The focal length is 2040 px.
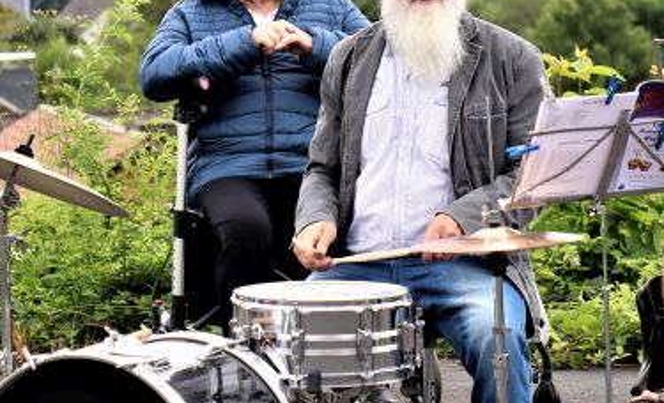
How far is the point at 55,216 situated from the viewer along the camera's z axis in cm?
856

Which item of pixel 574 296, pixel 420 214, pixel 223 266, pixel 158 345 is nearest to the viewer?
pixel 158 345

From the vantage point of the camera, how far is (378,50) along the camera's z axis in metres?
5.63

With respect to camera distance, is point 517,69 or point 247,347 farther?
point 517,69

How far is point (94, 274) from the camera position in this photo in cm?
821

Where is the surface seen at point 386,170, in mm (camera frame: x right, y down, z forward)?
(147, -83, 5479)

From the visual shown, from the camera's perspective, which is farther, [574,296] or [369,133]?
[574,296]

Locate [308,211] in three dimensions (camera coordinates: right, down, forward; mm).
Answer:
(-61, 26, 5440)

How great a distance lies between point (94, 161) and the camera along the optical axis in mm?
8651

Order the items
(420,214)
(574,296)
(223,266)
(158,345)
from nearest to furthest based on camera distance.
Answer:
(158,345) < (420,214) < (223,266) < (574,296)

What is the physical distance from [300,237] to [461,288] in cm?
44

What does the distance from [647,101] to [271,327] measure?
1125 mm

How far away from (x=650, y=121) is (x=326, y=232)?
2.91 feet

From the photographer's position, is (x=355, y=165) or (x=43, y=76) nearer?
(x=355, y=165)

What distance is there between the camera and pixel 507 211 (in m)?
5.01

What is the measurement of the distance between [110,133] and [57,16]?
65 cm

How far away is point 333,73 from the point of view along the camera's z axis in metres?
5.68

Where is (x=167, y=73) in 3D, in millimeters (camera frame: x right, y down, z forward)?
(-536, -418, 6634)

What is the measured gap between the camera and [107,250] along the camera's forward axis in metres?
8.28

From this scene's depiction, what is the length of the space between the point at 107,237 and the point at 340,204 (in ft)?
9.72

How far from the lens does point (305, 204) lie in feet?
18.0

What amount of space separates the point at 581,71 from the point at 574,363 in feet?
4.38

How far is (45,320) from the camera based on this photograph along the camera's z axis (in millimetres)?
8042
